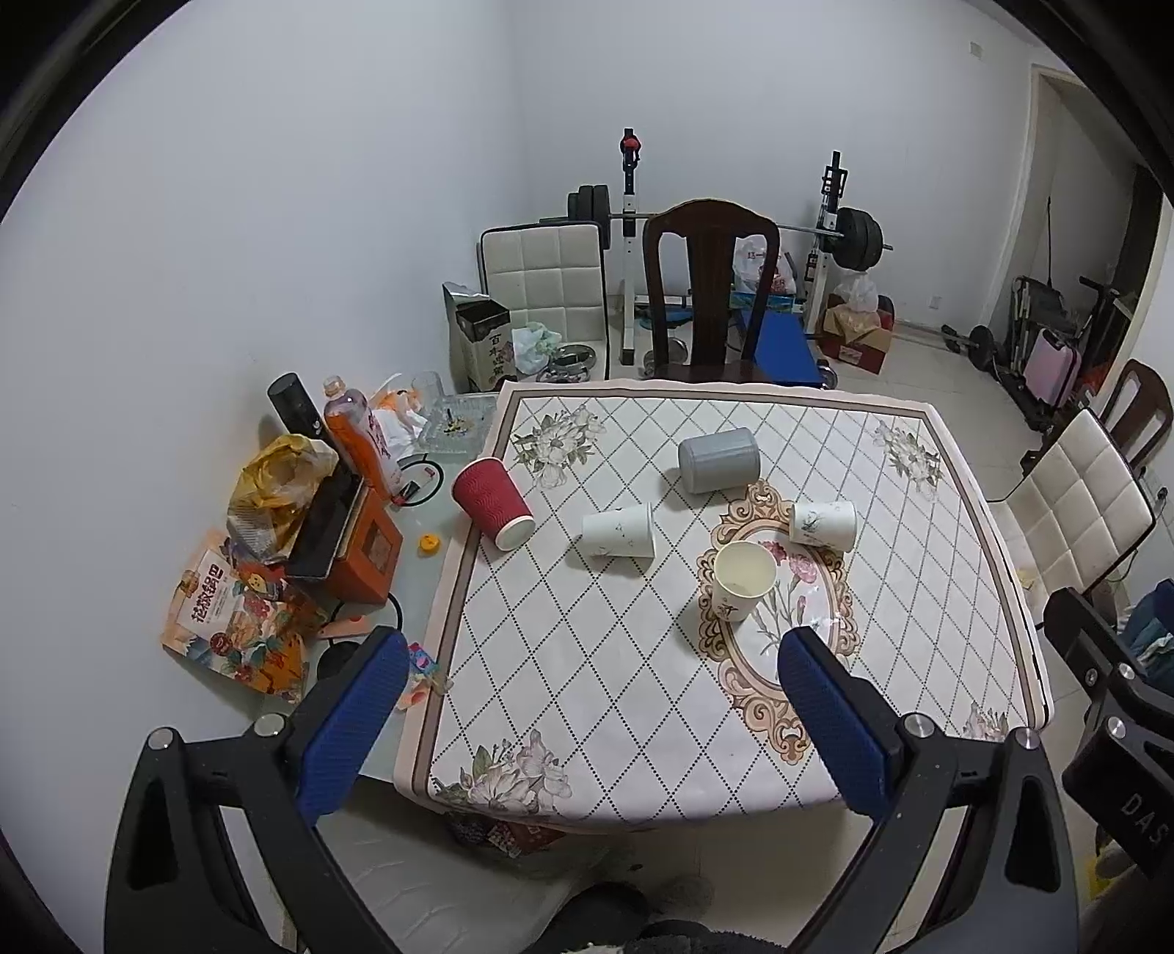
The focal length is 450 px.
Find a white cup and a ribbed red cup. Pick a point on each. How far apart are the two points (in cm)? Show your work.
White cup: pixel (743, 564), depth ≈ 47.7 cm
Ribbed red cup: pixel (486, 494), depth ≈ 58.3 cm
Offset across the image ≈ 31.5 cm
Depth offset = 58.3 − 47.7 = 10.6 cm
Straight-line distance = √(offset across the image² + depth offset²) = √(31.5² + 10.6²) = 33.2 cm
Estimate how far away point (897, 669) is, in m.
0.447
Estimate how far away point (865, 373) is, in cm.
202.1
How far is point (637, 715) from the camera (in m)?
0.458
